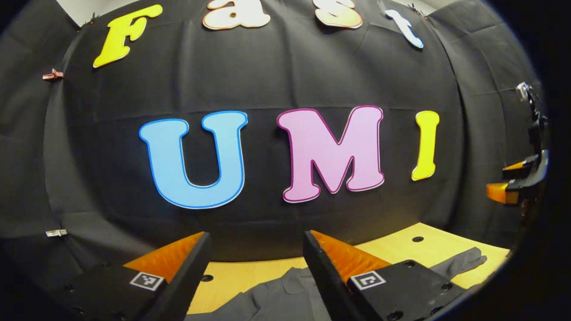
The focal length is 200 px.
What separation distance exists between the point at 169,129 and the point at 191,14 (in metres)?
0.50

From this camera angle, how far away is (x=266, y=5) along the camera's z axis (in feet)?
1.63

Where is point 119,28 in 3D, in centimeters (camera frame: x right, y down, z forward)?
(-63.4, -59.5, 37.0)

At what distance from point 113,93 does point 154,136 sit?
0.26 metres

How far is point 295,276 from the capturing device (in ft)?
1.80

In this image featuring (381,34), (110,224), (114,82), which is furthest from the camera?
(381,34)

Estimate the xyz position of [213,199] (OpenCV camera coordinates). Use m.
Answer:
(-0.209, 0.132, 0.534)

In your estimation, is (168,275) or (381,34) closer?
(168,275)

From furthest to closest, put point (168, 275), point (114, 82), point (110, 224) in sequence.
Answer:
point (110, 224) → point (114, 82) → point (168, 275)

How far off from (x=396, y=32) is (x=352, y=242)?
3.236ft

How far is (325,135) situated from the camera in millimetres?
554

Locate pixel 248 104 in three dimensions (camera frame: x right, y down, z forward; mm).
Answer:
(-101, -179, 517)

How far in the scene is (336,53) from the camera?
1.764 ft

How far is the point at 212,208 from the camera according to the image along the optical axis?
0.55 meters

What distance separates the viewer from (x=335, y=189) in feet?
1.94

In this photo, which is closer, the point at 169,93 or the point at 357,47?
the point at 169,93

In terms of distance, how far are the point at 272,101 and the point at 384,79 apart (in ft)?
1.34

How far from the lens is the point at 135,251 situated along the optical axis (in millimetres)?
510

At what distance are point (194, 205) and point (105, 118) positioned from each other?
0.45m

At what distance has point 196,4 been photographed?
0.45m

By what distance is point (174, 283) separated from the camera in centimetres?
6.4

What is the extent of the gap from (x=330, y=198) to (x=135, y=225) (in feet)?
2.24
